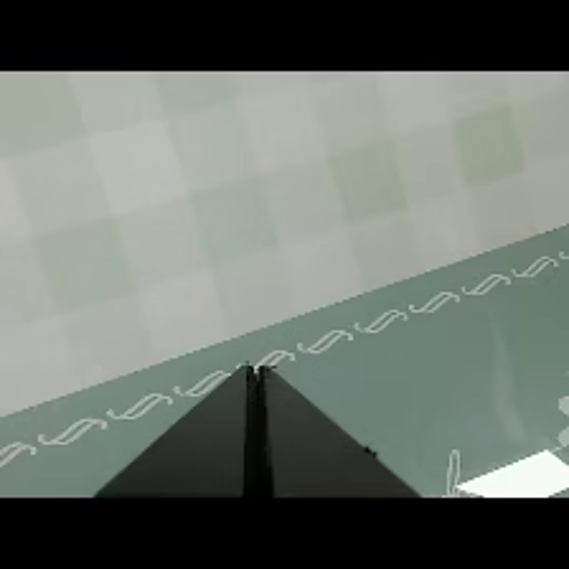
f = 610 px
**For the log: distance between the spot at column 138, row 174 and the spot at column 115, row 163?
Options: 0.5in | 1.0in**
0.5in

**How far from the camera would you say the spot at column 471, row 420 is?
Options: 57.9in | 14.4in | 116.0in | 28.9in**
14.4in

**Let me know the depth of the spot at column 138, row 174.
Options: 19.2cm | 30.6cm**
30.6cm

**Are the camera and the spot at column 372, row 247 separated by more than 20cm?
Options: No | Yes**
Yes

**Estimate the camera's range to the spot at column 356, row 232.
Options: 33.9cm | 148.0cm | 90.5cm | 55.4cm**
33.9cm

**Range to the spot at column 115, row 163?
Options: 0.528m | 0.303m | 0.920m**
0.303m

